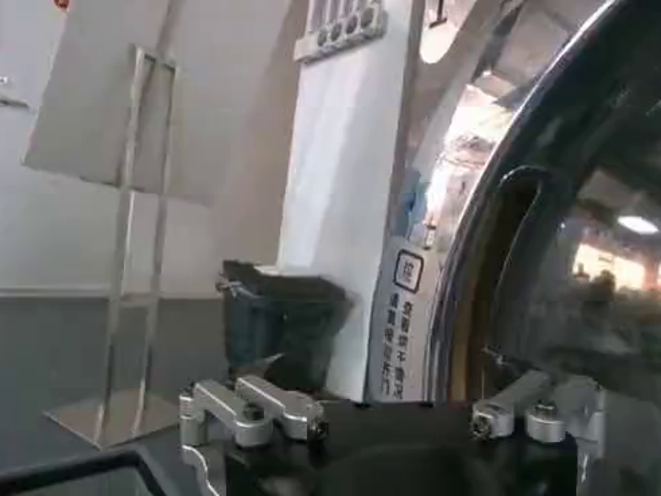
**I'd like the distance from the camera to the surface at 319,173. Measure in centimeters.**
about 190.2 cm

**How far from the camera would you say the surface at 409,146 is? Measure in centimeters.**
about 37.5 cm

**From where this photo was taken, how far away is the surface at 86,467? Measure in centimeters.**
about 65.1 cm

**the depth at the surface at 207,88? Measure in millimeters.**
about 1318 mm

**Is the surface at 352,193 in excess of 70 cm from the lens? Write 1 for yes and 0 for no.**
1

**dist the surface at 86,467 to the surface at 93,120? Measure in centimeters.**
about 80.0 cm

